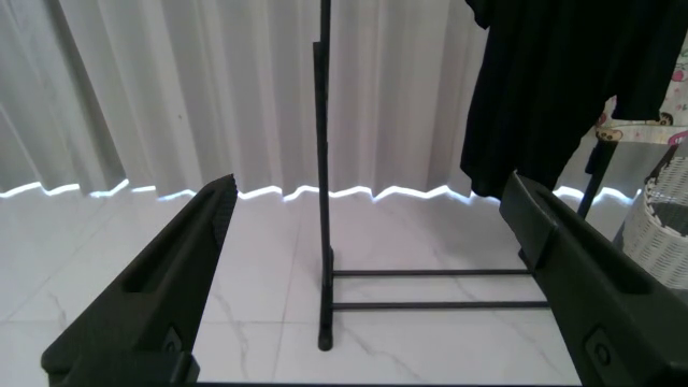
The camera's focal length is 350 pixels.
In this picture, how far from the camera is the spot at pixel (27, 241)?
Approx. 1.28 meters.
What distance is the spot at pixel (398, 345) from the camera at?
Approx. 0.96 meters.
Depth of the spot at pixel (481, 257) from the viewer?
Approx. 1.28 meters.
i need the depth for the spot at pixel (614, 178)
Approx. 1.57 meters.
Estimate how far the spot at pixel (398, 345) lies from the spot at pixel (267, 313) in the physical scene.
Approx. 0.40 meters.
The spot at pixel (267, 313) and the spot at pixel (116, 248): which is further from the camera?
The spot at pixel (116, 248).
